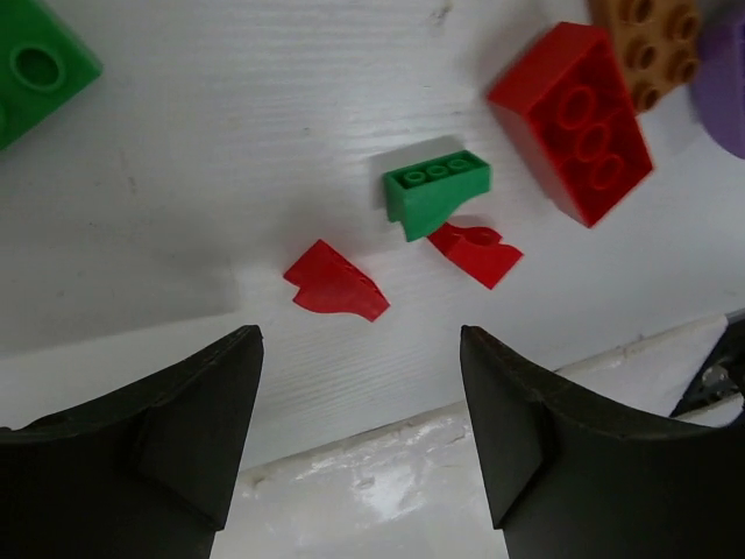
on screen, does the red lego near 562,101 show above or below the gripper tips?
The red lego near 562,101 appears above the gripper tips in the picture.
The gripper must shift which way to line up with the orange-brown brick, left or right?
It's right for the orange-brown brick.
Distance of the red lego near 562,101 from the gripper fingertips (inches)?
I estimate 3.8 in.
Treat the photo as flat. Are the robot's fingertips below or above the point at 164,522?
The robot's fingertips appear above the point at 164,522 in the photo.
